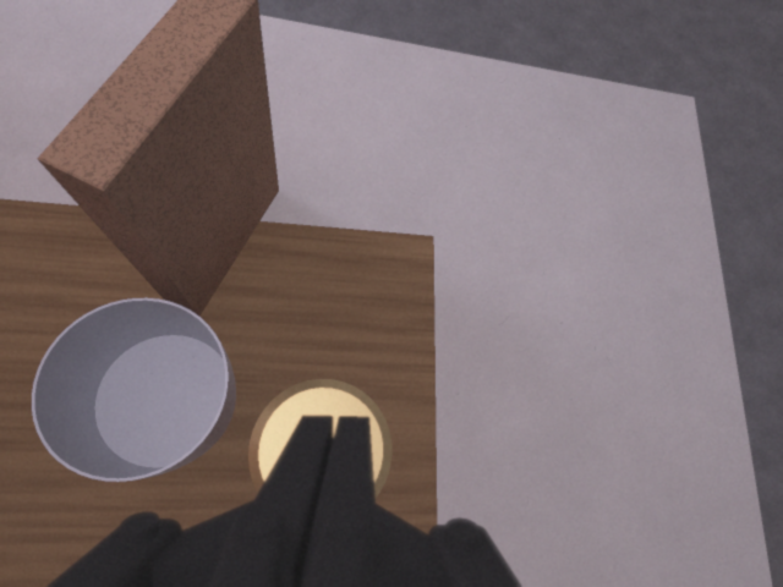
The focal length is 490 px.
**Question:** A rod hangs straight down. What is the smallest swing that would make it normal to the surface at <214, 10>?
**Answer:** approximately 0 degrees

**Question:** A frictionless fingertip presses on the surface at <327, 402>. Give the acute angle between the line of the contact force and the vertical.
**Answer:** approximately 0 degrees

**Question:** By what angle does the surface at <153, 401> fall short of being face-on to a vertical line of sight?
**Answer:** approximately 0 degrees

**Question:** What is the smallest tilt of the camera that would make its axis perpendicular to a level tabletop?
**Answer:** approximately 21 degrees

